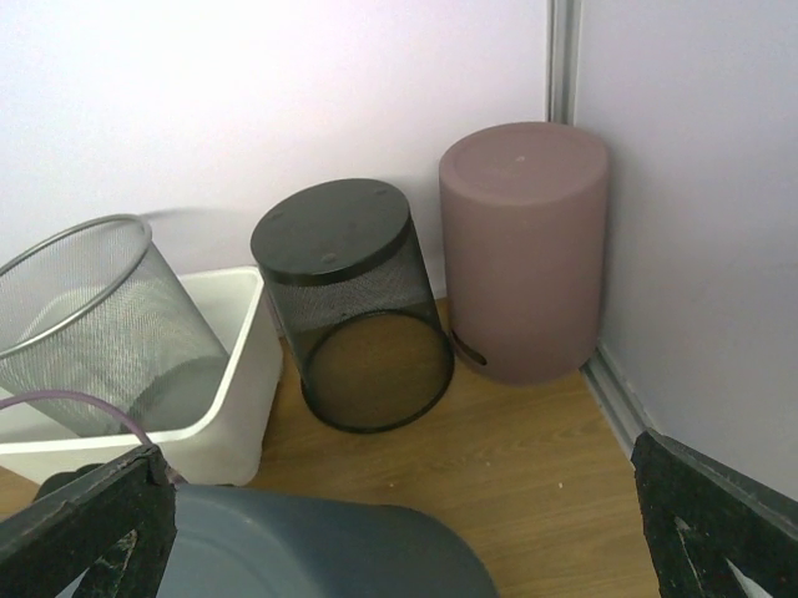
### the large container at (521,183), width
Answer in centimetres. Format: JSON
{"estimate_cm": 18.4}

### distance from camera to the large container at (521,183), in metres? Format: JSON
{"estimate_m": 0.514}

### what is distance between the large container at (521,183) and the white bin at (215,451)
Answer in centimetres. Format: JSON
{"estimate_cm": 44.9}

